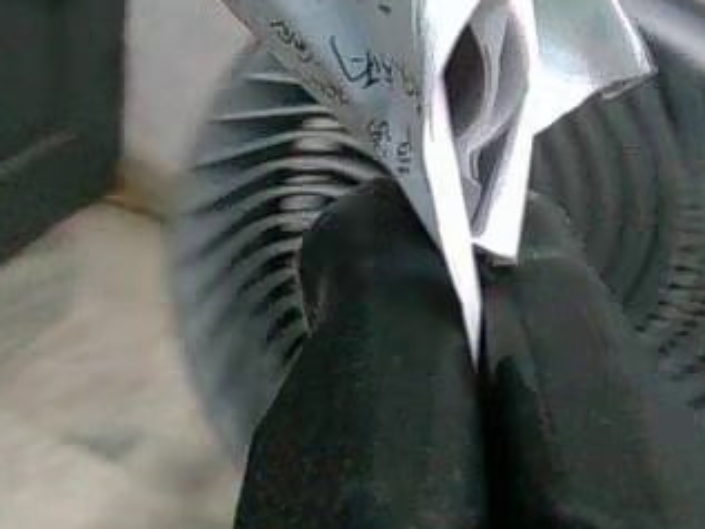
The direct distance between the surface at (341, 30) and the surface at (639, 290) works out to 8.2 inches.
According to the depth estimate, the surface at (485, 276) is 2.9 inches from the camera.
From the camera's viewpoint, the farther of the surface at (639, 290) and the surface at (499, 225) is the surface at (639, 290).
